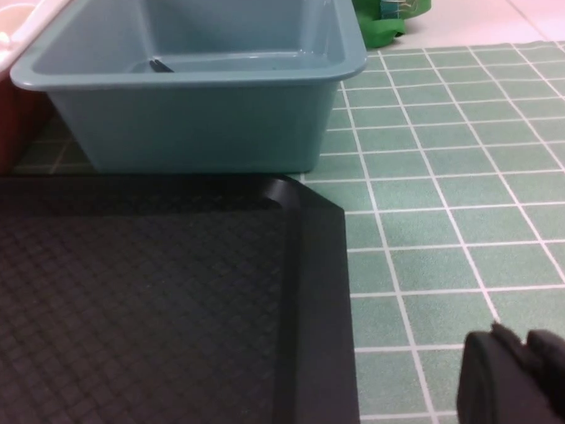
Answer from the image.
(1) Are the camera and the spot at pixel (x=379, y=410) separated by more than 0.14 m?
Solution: yes
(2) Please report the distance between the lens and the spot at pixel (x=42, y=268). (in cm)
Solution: I'd say 34.8 cm.
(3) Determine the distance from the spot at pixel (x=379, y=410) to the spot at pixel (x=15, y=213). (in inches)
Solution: 11.2 in or so.
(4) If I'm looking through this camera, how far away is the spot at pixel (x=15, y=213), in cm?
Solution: The depth is 39.8 cm.
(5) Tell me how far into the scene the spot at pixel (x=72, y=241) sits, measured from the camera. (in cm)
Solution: The spot at pixel (x=72, y=241) sits about 36.7 cm away.
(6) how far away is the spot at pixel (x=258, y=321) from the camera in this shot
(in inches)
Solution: Its depth is about 11.8 in.
